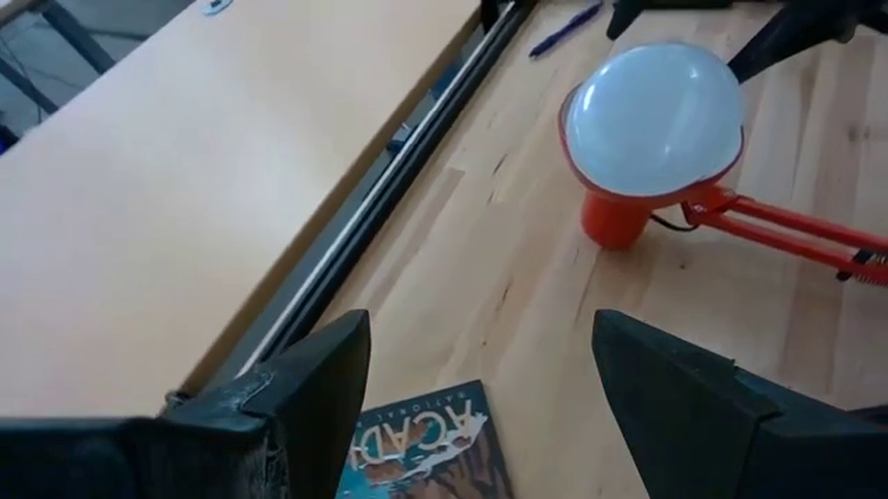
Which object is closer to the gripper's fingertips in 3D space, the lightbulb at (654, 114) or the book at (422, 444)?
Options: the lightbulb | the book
the lightbulb

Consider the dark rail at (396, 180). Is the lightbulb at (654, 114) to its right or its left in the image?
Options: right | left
right

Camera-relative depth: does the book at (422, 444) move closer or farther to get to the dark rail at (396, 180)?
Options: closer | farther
farther

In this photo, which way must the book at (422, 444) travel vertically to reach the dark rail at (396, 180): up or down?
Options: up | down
up

